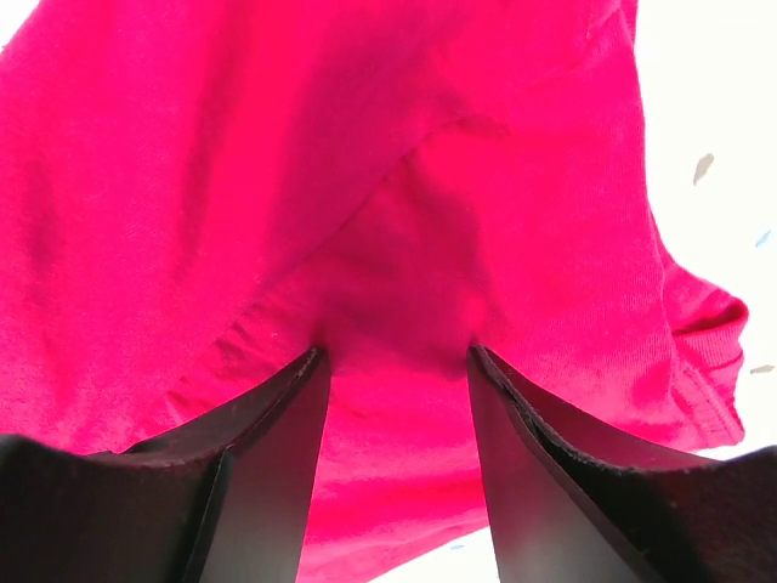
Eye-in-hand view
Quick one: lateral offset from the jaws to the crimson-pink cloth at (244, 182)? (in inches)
Left by 1.5 inches.
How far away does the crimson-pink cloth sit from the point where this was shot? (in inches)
4.7 inches.
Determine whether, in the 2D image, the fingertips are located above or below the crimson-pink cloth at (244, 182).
Below.
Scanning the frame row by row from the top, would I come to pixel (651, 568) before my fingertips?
No.
